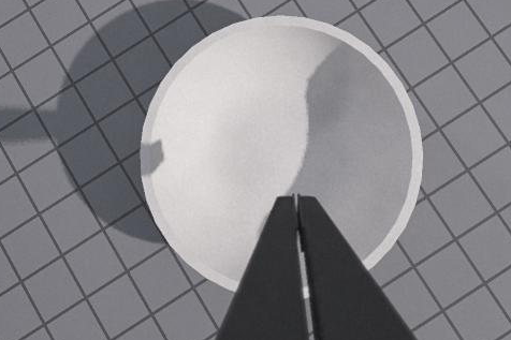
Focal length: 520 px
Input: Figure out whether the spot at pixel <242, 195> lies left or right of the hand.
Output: left
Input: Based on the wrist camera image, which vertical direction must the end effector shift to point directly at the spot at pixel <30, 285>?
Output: down
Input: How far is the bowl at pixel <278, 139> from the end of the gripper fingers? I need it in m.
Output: 0.05 m
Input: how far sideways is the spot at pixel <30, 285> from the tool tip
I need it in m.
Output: left: 0.09 m
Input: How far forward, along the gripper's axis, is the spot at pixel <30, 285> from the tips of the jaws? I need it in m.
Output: 0.03 m
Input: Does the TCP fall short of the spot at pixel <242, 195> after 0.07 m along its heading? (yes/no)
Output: no
